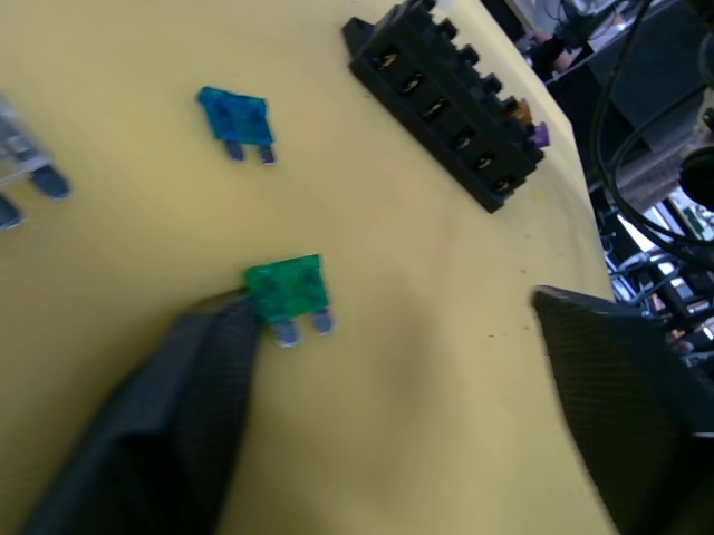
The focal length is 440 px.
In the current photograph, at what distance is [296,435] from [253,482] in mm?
13

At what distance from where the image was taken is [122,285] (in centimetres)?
7.7

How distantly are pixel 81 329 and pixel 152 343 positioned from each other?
0.01 metres

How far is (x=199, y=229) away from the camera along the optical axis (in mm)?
94

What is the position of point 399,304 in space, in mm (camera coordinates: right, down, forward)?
(13, 11, 126)

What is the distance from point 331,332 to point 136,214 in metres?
0.05

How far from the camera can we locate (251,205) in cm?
10.7

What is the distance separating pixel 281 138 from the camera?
12.7 cm

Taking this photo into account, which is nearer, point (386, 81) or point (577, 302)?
point (577, 302)

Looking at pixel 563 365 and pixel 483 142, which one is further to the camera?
pixel 483 142

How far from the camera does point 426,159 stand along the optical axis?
20.1cm

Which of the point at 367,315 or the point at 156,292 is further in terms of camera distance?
the point at 367,315

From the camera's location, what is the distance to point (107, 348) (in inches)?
2.76

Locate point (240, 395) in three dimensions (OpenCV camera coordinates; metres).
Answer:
(-0.020, 0.023, 0.079)

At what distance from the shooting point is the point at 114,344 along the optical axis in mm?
71

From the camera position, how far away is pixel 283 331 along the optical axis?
9.4 centimetres

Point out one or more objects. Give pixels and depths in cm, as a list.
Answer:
- green fuse (288,288): 9.7 cm
